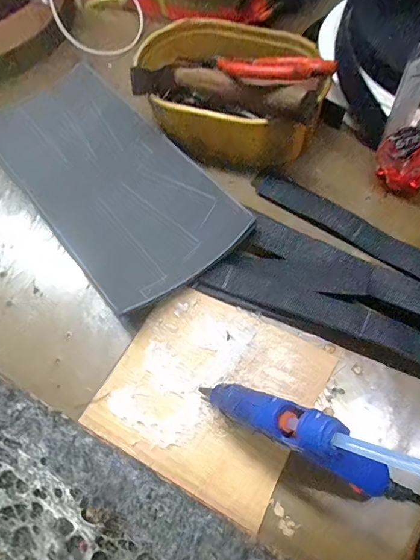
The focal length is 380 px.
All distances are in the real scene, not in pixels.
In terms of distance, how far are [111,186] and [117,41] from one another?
1.040ft

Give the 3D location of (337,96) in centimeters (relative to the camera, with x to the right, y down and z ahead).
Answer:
(13.5, -18.8, 41.3)

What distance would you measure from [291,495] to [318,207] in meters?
0.257

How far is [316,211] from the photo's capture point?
0.366 m

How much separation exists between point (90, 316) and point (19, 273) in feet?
0.282

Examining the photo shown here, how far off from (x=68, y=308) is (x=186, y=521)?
0.669 feet

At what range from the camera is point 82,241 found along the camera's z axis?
34.8 centimetres

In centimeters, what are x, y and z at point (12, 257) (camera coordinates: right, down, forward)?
(-18.4, -1.8, 38.2)

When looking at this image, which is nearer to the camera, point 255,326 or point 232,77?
point 255,326

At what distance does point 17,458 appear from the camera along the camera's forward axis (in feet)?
0.904

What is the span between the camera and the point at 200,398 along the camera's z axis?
0.290m

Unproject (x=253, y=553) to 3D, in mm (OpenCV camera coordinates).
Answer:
(29, 183, 228)

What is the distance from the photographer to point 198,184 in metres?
0.371

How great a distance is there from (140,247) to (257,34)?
248mm

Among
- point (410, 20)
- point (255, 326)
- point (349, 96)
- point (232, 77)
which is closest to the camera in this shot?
point (255, 326)

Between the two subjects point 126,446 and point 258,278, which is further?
point 258,278

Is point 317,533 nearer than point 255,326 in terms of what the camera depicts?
Yes

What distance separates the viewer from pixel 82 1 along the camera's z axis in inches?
22.49

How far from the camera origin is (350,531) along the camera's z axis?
0.236m

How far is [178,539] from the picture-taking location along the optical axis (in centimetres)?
23.7

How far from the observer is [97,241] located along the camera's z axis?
35.0 centimetres

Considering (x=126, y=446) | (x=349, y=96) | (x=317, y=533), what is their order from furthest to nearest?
1. (x=349, y=96)
2. (x=126, y=446)
3. (x=317, y=533)

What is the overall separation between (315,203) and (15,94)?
0.364m
